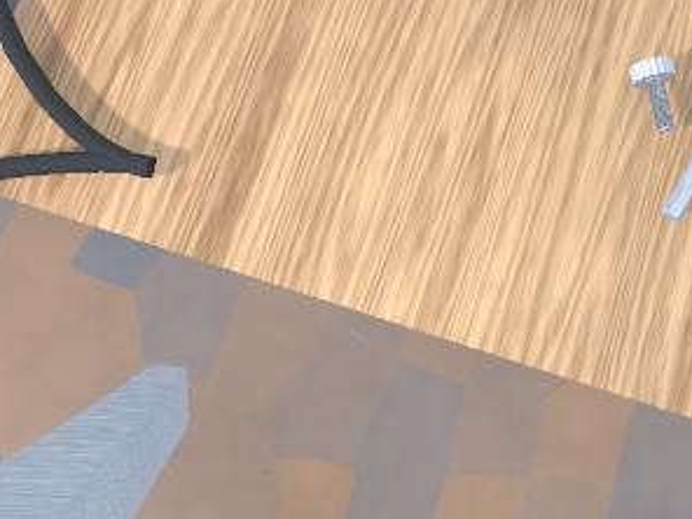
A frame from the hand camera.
(1) Calculate the distance from the surface at (143, 59) to the bolt at (655, 87). (Unit: centimeters) Just the number.
Solution: 17.0
(2) How far into the scene is the bolt at (655, 87), counting from the camera? (Unit: centimeters) Just the number.
Solution: 25.1
(3) Tell me if the surface at (501, 255) is beyond 50 centimeters from the camera.
Solution: Nope.
(4) How far is the surface at (26, 274) located from the surface at (646, 494)? (Unit: centimeters) Just the number.
Solution: 20.6
(5) Distance of the surface at (82, 263) from camera < 70 centimeters?
Solution: Yep.
(6) How far from the camera would you say the surface at (646, 494) is? (Unit: centimeters) Just the number.
Solution: 24.6
